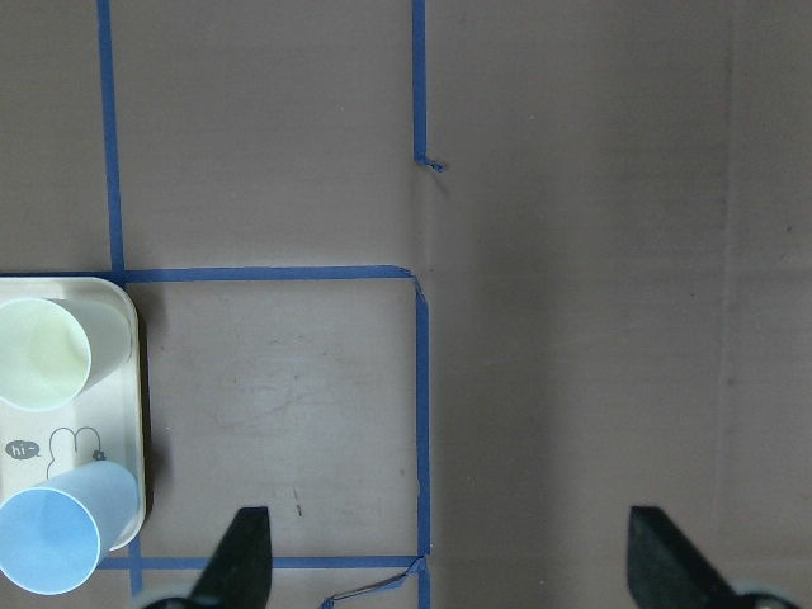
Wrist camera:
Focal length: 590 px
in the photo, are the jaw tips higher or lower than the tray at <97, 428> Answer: lower
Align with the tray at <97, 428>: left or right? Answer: left
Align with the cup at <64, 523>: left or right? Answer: left
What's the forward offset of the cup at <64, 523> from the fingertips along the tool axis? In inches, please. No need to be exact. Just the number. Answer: 11
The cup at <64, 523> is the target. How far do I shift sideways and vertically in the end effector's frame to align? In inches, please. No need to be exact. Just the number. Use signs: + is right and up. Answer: -11, -6
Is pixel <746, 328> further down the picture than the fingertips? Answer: no
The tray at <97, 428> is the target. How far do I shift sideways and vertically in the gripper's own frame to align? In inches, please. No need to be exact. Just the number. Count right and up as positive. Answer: -11, -3
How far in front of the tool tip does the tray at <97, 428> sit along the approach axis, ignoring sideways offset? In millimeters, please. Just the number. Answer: 312
